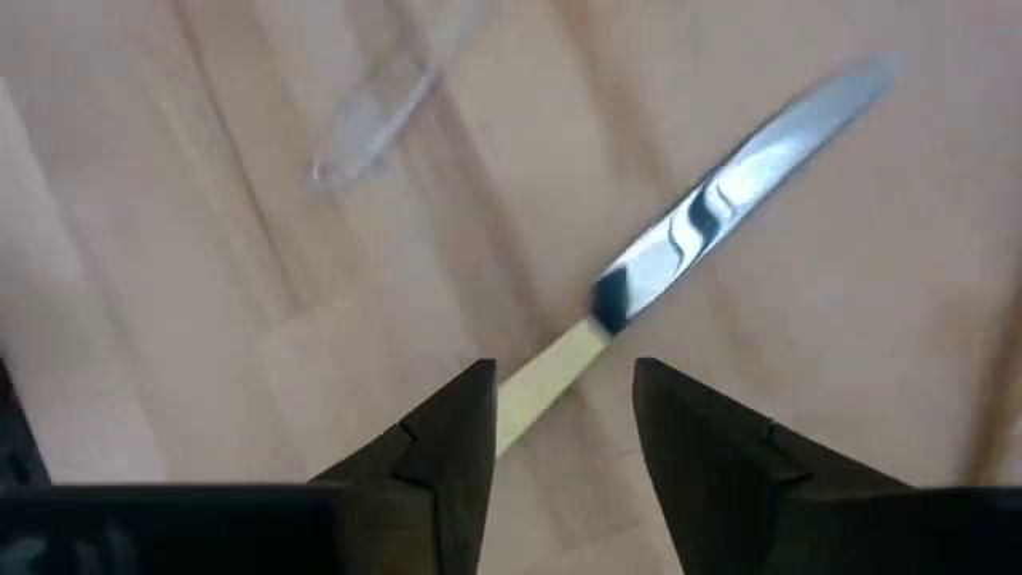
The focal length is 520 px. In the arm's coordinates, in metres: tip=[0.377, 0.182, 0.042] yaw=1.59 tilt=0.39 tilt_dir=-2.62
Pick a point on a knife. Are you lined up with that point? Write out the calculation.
Knife: pixel (697, 222)
Going straight down, the gripper lands at: (577, 353)
Gap right in the image ≈ 0.032 m
Gap up in the image ≈ 0.036 m
Image right, in the arm's axes = (cos(yaw), sin(yaw)) = (cos(1.59), sin(1.59)) = (-0.019, 1.000)
Image up, in the arm's axes = (-sin(yaw), cos(yaw)) = (-1.000, -0.019)
Move = gap right × image right + gap up × image up = 0.032 × (-0.019, 1.000) + 0.036 × (-1.000, -0.019) = (-0.037, 0.031) m
Target = tip + move = (0.377, 0.182) + (-0.037, 0.031) = (0.340, 0.213) m
Distance to move = √((-0.037)² + 0.031²) = 0.048 m
Lined up (within 0.02 m)? 0.048 ≥ 0.02, so no
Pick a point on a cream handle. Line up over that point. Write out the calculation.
Cream handle: pixel (537, 384)
Going straight down, the gripper lands at: (577, 353)
Gap right in the image ≈ -0.011 m
Gap up in the image ≈ -0.009 m
Image right, in the arm's axes = (cos(yaw), sin(yaw)) = (cos(1.59), sin(1.59)) = (-0.019, 1.000)
Image up, in the arm's axes = (-sin(yaw), cos(yaw)) = (-1.000, -0.019)
Move = gap right × image right + gap up × image up = -0.011 × (-0.019, 1.000) + (-0.009) × (-1.000, -0.019) = (0.009, -0.011) m
Target = tip + move = (0.377, 0.182) + (0.009, -0.011) = (0.386, 0.171) m
Distance to move = √(0.009² + (-0.011)²) = 0.014 m
Lined up already (within 0.02 m)? 0.014 < 0.02, so yes
